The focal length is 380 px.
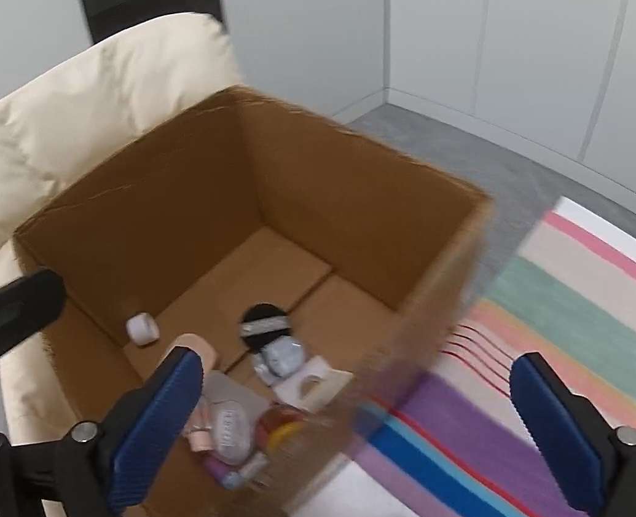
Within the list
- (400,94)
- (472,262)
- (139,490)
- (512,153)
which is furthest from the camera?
(400,94)

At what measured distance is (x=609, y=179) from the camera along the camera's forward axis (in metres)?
1.026

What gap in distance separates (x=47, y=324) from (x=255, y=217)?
41.3 centimetres

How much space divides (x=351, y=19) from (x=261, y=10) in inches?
16.33

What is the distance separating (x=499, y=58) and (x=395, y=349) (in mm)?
1313

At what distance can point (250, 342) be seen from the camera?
393mm

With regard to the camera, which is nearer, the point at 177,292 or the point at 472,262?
the point at 472,262

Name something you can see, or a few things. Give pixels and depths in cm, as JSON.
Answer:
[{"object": "striped rug", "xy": [628, 349], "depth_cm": 30.5}]

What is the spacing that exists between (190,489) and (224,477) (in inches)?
3.51

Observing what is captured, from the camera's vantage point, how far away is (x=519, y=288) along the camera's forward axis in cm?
38.2

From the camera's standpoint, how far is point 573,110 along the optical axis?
3.257 ft

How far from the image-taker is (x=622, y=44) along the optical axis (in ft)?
2.348

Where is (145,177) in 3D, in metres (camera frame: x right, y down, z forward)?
(-0.175, -0.080, 0.347)

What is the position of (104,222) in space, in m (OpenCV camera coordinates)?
(-0.214, -0.034, 0.333)

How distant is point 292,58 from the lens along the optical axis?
112.4cm

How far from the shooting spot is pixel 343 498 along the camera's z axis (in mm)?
269

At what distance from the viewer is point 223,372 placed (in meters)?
0.390

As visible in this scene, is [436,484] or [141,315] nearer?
[436,484]
